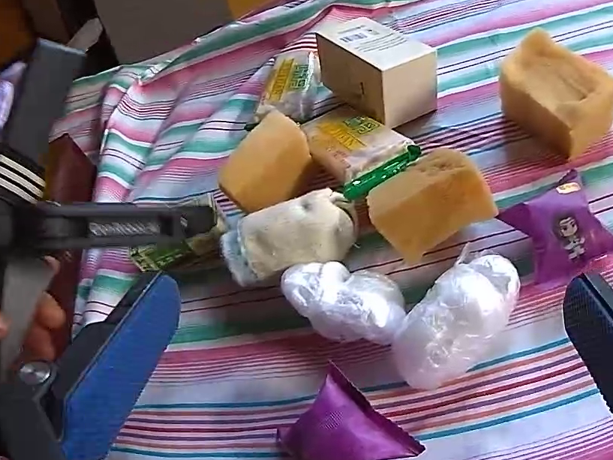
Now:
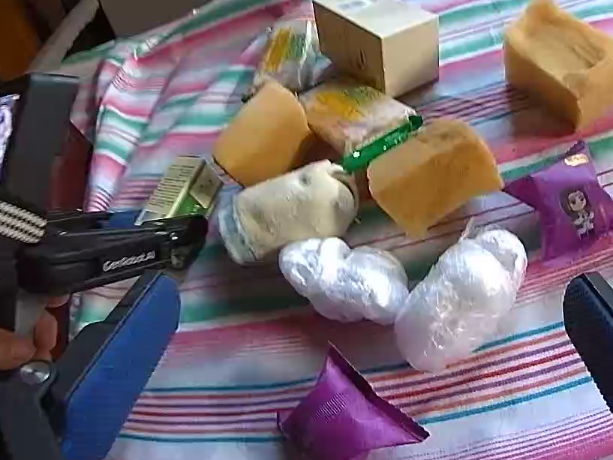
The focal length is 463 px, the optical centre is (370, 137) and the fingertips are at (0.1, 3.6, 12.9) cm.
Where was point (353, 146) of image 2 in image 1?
[354, 175]
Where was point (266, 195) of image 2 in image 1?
[269, 220]
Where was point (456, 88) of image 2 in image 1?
[453, 119]
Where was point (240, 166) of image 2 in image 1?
[243, 192]
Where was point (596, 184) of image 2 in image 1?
[588, 211]
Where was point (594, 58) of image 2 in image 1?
[586, 90]
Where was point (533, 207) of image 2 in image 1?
[526, 233]
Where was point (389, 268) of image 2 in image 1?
[387, 290]
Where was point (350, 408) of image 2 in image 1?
[348, 423]
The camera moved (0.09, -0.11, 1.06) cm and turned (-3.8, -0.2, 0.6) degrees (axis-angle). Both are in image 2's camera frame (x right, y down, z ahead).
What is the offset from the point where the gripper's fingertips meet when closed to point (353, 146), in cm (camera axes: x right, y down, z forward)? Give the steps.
Match in image 1: (354, 175)
Lens distortion: small
With the camera's turn undone = (354, 175) rotated by (3.8, 0.2, -0.6) degrees = (356, 144)
Shift in x = 356 - 353 = 3 px, too small to triangulate
Depth by eye ≈ 27.3 cm
Right of the camera = (x - centre x) · depth / focal length = (353 - 370) · 27.3 / 463 = -1.0 cm
Down from the camera = (y - centre y) · depth / focal length = (146 - 137) · 27.3 / 463 = 0.5 cm
From the fingertips = (right, down, depth) - fingertips = (-1.0, 0.5, 27.3) - (0.1, 3.6, 12.9) = (-1.1, -3.1, 14.4) cm
Would closing now pinch that exact spot? no
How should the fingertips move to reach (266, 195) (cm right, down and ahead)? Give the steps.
Match in image 1: (269, 220)
Lens distortion: small
With the camera's turn undone = (269, 220) rotated by (3.8, 0.2, -0.6) degrees = (272, 190)
Shift in x = 272 - 266 = 6 px, too small to triangulate
Depth by eye ≈ 24.1 cm
Right of the camera = (x - centre x) · depth / focal length = (266 - 370) · 24.1 / 463 = -5.4 cm
Down from the camera = (y - centre y) · depth / focal length = (195 - 137) · 24.1 / 463 = 3.0 cm
From the fingertips = (right, down, depth) - fingertips = (-5.4, 3.0, 24.1) - (0.1, 3.6, 12.9) = (-5.5, -0.6, 11.2) cm
Would closing now pinch that exact spot? no
